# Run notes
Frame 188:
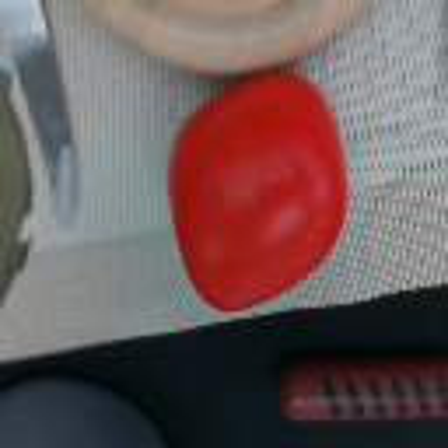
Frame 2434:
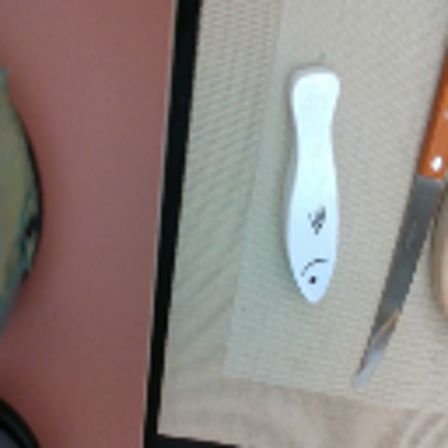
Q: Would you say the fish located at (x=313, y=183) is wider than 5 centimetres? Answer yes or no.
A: no
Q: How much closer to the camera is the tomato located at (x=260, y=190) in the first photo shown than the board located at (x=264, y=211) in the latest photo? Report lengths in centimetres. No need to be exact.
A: 16 centimetres
